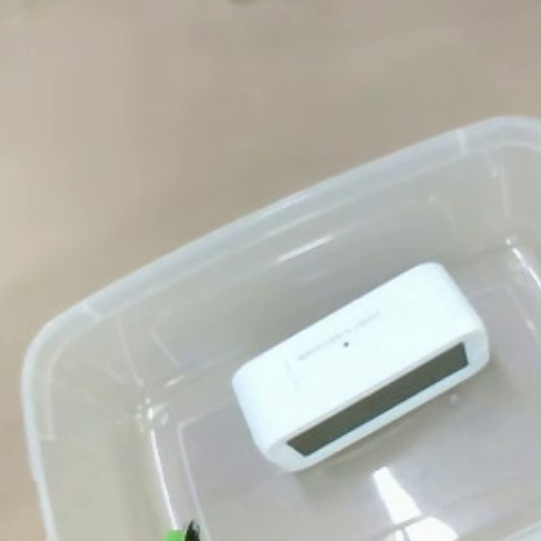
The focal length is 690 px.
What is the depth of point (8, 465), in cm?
45.9
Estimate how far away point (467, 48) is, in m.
0.501
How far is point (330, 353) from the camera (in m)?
0.356
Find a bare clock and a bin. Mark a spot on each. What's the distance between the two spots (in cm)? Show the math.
Bare clock: pixel (359, 364), depth ≈ 35.1 cm
Bin: pixel (128, 301), depth ≈ 37.1 cm
Difference across the image ≈ 13.2 cm
Depth difference = 37.1 − 35.1 = 2.0 cm
Straight-line distance = √(difference across the image² + depth difference²) = √(13.2² + 2.0²) = 13.4 cm
